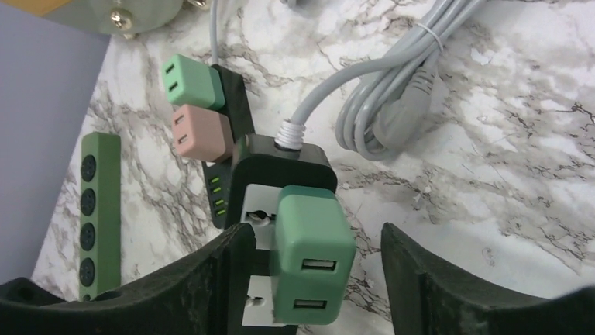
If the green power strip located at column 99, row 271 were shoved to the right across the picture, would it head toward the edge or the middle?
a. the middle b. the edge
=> a.
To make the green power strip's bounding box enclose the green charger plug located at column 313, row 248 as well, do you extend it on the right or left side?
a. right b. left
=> a.
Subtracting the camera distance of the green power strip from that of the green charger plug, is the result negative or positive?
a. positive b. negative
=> b.
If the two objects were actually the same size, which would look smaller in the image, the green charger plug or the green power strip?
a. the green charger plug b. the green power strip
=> b.
